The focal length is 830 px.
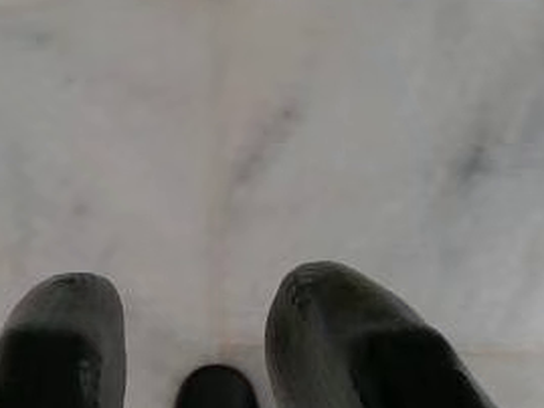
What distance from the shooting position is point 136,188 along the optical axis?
69.6 centimetres

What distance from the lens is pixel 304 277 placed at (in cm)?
11.0

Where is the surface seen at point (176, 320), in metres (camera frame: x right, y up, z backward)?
(-0.079, -0.097, -0.679)

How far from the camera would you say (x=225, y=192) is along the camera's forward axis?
70.3cm

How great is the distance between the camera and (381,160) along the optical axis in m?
0.720

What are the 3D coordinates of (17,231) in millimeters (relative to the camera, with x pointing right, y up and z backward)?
(-216, -23, -677)

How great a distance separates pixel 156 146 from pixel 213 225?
84 millimetres

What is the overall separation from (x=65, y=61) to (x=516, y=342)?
446 millimetres

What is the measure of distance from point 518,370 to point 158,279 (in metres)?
0.299

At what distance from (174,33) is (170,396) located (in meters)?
0.316

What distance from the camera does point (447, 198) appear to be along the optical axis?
718mm

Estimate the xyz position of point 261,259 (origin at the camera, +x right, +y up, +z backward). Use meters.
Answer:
(-0.010, -0.047, -0.695)

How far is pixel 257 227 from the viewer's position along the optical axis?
700 millimetres

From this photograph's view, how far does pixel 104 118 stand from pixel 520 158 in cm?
35.3

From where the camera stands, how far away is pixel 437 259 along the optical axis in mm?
707

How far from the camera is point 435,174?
722 mm

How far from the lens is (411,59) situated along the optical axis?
29.39 inches
